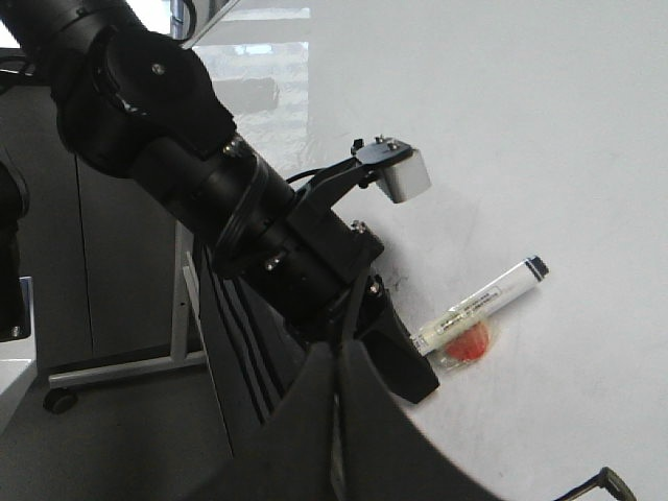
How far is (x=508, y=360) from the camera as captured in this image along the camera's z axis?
29.2 centimetres

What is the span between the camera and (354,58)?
513 mm

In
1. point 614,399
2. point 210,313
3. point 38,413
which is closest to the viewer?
point 614,399

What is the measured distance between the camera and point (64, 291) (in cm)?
101.7

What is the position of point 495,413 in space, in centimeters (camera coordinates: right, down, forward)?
(8.6, 9.5, 28.2)

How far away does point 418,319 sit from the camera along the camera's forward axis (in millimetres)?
338

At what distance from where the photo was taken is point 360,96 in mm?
482

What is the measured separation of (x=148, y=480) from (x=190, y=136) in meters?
1.07

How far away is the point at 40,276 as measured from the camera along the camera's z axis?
981 mm

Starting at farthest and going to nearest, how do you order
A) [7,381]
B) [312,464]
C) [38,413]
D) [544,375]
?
[38,413]
[7,381]
[544,375]
[312,464]

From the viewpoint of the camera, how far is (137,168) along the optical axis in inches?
10.48

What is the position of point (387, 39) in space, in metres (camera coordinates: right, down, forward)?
(0.047, -0.193, 0.494)

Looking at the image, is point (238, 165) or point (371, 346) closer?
point (238, 165)

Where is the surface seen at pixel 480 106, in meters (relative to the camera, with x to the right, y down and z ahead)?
(0.108, -0.101, 0.390)

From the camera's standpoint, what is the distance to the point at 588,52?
35.3 centimetres

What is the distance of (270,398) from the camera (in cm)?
55.0

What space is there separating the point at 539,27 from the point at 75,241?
2.854 ft

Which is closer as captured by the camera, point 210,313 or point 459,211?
point 459,211

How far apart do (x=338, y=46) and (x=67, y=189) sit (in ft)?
1.96

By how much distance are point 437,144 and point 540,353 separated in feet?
0.60

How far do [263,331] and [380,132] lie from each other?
0.818ft

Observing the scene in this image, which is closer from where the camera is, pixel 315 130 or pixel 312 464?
pixel 312 464

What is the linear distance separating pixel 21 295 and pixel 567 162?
448 millimetres
